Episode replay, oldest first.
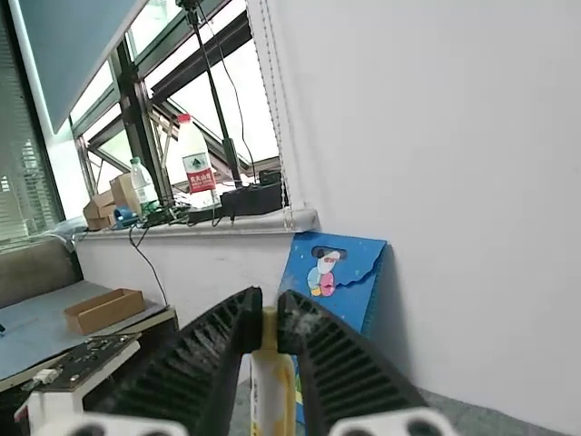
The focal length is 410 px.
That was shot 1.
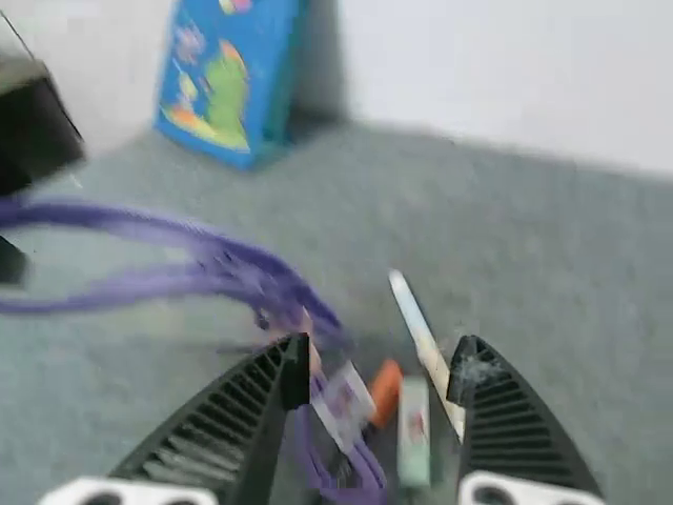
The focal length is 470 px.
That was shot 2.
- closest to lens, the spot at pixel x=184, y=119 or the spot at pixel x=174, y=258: The spot at pixel x=174, y=258
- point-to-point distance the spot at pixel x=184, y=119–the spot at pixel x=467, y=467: 0.575 meters
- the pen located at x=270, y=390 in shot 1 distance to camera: 0.125 meters
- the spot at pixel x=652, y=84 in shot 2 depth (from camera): 0.382 meters
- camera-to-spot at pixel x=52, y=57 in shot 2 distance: 0.982 meters
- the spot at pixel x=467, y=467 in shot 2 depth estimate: 0.082 meters
